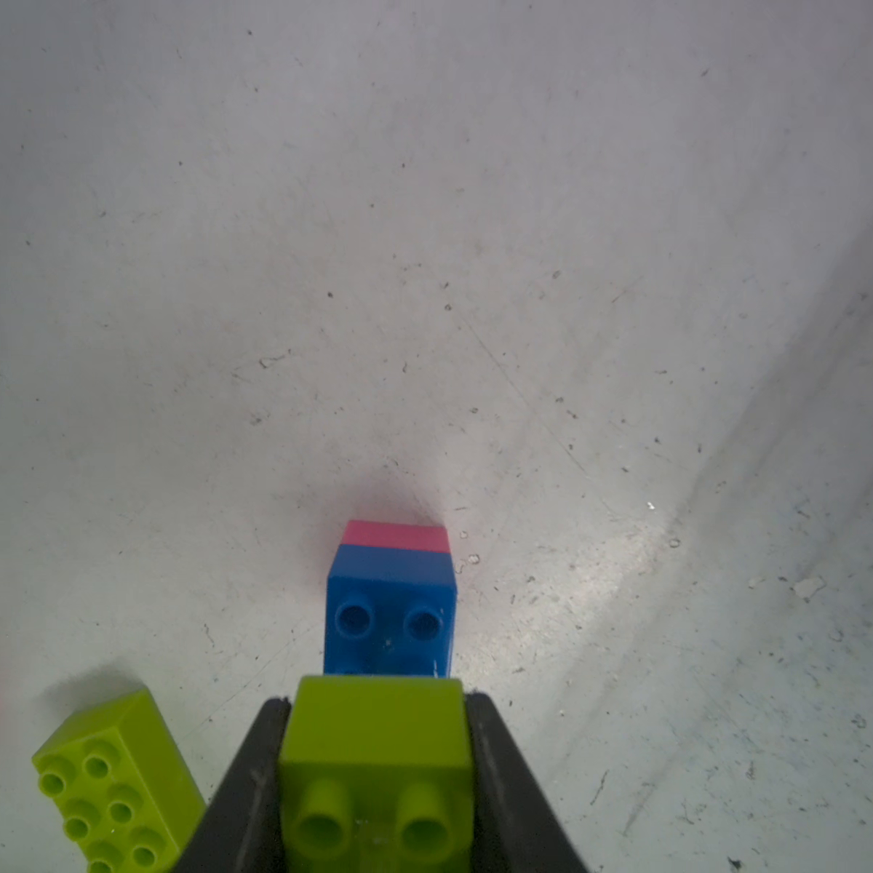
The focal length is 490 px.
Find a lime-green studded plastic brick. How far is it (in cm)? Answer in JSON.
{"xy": [375, 747], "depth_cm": 7.7}
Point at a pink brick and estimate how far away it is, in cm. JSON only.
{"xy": [418, 537], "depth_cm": 14.0}
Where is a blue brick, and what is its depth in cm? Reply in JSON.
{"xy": [389, 610], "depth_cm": 11.2}
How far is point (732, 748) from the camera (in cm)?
15.8
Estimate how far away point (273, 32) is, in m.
0.126
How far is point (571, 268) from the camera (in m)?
0.133
